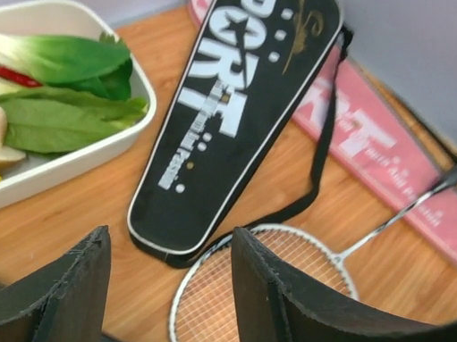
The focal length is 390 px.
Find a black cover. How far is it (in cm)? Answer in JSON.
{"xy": [274, 11], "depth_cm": 72.7}
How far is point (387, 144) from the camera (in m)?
0.627
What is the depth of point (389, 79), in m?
0.776
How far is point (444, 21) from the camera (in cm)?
65.8
